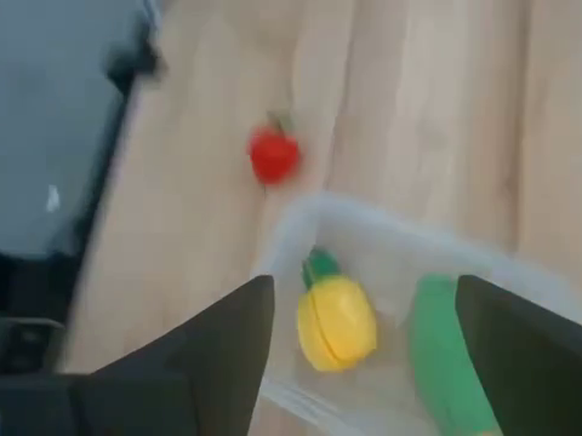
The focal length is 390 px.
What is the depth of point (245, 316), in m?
0.08
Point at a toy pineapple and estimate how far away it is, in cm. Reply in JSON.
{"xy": [336, 326], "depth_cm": 23.4}
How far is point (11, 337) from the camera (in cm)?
27.4
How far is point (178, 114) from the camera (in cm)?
35.1
